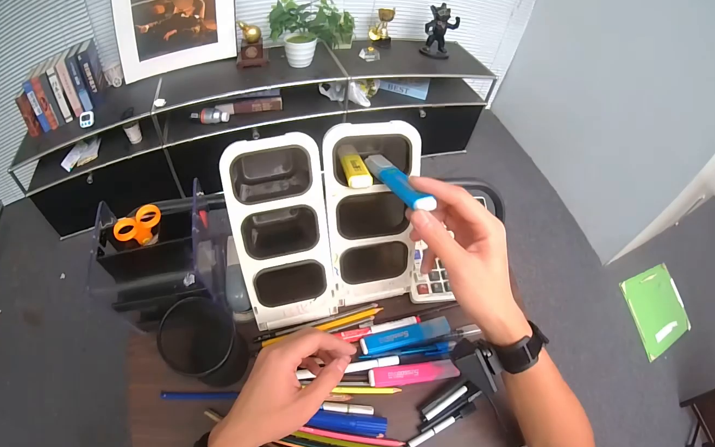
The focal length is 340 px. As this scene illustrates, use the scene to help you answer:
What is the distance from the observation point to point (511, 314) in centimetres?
28.8

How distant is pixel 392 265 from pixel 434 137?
1236mm

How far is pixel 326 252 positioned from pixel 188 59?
46.43 inches

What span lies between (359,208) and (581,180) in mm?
1687

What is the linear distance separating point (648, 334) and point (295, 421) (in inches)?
74.89

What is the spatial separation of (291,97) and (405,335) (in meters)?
1.137

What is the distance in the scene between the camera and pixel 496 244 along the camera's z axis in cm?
29.0

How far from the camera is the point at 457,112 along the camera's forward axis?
1500mm

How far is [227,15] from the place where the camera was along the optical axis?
1078 mm

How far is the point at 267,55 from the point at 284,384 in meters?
1.278

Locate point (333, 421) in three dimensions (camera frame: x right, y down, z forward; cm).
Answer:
(-2.8, 22.9, 33.9)

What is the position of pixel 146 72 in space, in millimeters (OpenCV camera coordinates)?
(-851, -624, 1061)

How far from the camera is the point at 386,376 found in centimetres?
37.5

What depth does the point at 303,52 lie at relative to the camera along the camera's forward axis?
116.6cm

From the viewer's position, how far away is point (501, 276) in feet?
0.948

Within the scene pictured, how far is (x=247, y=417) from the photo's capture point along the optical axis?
0.850 ft

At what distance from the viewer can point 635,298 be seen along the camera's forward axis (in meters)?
1.316

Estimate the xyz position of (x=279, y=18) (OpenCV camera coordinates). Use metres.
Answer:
(-0.281, -0.747, 1.027)
